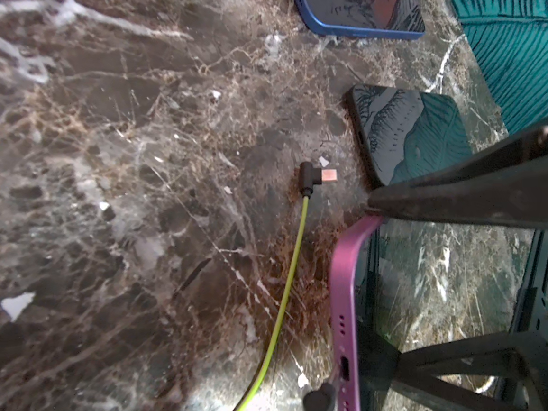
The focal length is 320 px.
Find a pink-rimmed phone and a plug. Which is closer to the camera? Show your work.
Pink-rimmed phone: at (342, 274), depth ~ 8.7 cm
Plug: at (314, 175), depth ~ 17.3 cm
Compare the depths: 8.7 < 17.3
Closer to the camera: pink-rimmed phone
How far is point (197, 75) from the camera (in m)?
0.150
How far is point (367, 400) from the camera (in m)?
0.104
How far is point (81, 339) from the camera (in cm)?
10.5
